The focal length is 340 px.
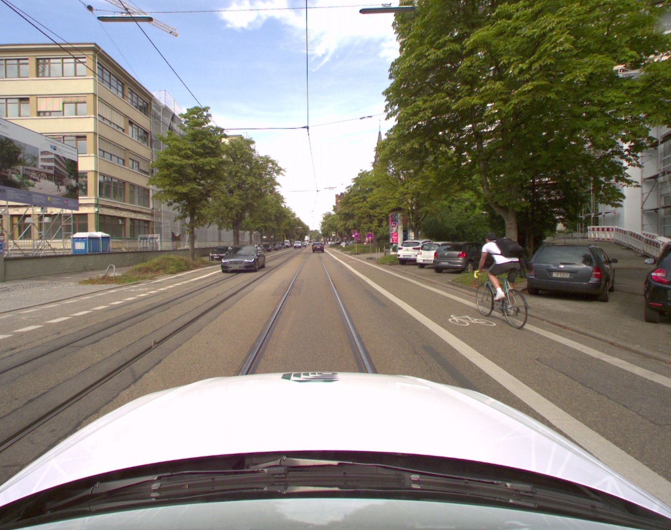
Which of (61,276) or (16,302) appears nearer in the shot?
(16,302)

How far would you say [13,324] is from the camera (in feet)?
21.1

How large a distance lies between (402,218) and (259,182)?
14.8m

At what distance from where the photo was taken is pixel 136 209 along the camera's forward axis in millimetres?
39404

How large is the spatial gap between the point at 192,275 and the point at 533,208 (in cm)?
1792

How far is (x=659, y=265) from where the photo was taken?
270 inches

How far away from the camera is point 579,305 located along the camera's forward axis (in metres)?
8.56

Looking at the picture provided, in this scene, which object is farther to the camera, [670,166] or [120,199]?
[120,199]

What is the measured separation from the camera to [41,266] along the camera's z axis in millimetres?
14777

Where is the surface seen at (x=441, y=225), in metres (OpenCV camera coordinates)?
(9.92, -3.73, 33.34)

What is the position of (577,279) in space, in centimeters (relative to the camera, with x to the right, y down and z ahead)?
(582, 31, 894)

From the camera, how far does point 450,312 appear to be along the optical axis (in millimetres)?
7672

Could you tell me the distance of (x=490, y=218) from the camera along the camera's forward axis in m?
21.1

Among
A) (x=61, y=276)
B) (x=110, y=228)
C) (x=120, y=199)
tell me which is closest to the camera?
(x=61, y=276)

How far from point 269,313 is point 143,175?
4271 cm

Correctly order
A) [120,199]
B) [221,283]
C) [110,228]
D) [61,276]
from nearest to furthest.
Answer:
1. [221,283]
2. [61,276]
3. [110,228]
4. [120,199]

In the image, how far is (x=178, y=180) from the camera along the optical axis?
71.1 feet

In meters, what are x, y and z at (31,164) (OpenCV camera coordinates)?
(-14.40, -4.65, 14.61)

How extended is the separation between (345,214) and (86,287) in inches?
2344

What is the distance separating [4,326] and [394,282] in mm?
11075

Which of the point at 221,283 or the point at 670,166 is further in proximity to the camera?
the point at 670,166

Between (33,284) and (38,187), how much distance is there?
5.46 metres

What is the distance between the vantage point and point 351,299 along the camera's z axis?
9111mm
